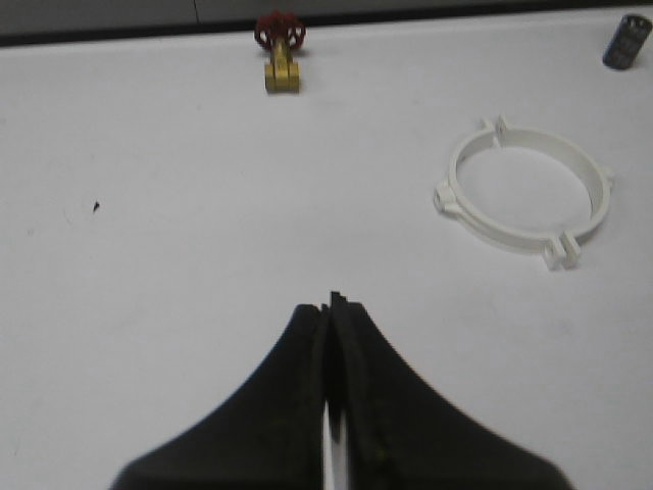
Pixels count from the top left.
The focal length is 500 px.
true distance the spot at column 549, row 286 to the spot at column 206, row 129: 0.328 meters
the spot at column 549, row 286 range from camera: 0.377 meters
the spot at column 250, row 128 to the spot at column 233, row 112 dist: 0.029 meters
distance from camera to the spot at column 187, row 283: 0.376 meters
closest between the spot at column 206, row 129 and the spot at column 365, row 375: the spot at column 365, row 375
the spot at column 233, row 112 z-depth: 0.492 meters
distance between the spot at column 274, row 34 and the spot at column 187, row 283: 0.283 meters
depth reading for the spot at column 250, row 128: 0.479 meters
